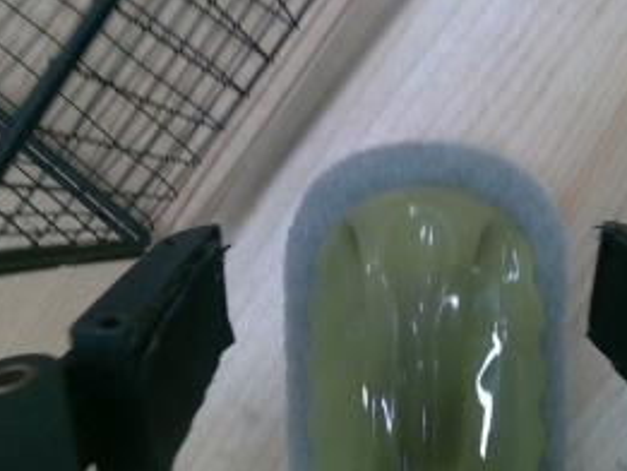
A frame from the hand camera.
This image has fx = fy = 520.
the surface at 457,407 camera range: 12 centimeters
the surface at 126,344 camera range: 7 centimeters
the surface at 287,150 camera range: 17 centimeters
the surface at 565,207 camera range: 15 centimeters
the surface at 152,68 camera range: 18 centimeters
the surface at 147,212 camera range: 18 centimeters
